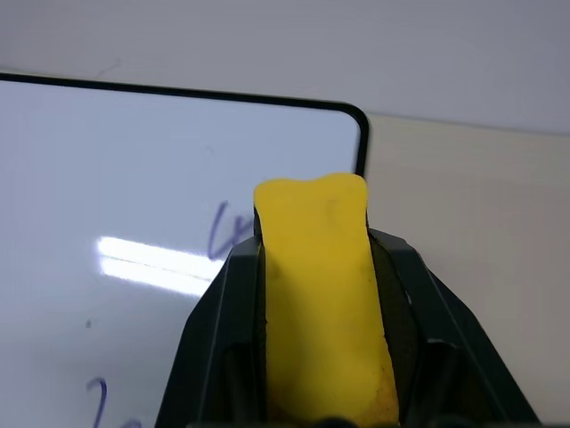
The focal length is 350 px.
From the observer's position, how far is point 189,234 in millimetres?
139

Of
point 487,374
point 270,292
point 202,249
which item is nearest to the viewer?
point 487,374

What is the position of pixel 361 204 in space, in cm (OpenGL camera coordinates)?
(2.4, 0.3, -10.3)

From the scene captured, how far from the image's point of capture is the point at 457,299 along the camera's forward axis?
71mm

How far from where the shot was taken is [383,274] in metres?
0.083

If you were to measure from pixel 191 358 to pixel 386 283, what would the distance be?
0.149 ft

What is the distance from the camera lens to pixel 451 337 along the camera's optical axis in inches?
2.48

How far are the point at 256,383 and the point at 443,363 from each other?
0.112 ft

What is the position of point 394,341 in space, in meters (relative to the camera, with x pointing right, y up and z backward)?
(0.025, -0.028, -0.076)

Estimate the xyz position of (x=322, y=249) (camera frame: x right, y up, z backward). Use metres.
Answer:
(0.011, -0.009, -0.091)

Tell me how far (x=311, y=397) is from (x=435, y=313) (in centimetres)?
3.3

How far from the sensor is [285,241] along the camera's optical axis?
92mm

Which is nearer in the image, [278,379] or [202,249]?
[278,379]

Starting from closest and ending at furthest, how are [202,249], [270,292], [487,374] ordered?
1. [487,374]
2. [270,292]
3. [202,249]

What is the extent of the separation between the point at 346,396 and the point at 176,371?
3.9 centimetres

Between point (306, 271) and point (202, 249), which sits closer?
point (306, 271)

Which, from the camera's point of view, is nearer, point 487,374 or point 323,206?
point 487,374

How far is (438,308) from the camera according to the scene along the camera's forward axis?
6.7 cm

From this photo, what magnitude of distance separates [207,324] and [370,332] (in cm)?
4.0

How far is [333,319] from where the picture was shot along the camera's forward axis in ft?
0.284

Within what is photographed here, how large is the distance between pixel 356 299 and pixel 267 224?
0.100 ft

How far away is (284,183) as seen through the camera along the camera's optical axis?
4.23 inches

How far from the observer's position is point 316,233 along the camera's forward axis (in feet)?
0.307
